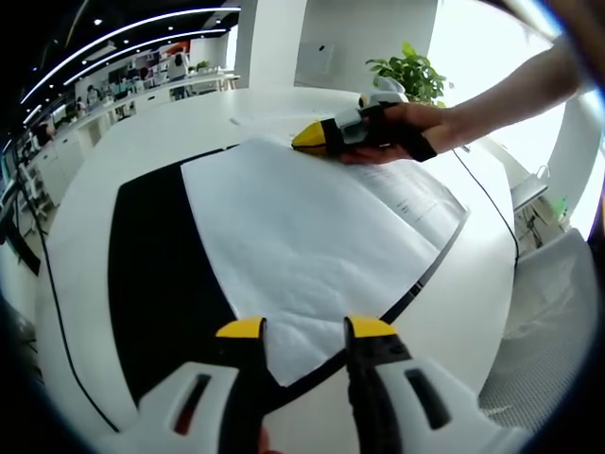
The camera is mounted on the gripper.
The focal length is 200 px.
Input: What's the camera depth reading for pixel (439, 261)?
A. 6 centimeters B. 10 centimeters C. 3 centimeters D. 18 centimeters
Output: D
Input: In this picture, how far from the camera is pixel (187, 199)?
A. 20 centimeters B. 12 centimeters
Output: A
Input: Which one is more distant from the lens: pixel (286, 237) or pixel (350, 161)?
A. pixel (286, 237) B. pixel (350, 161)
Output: B
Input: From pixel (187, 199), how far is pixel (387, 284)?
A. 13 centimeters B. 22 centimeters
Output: B
